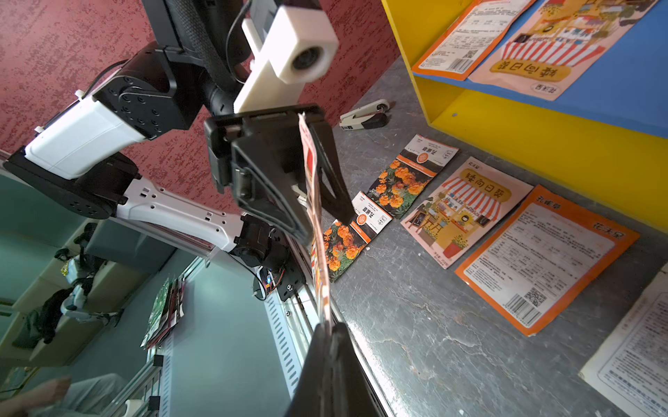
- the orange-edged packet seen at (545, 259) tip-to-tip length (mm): 169
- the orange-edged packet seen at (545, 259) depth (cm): 31
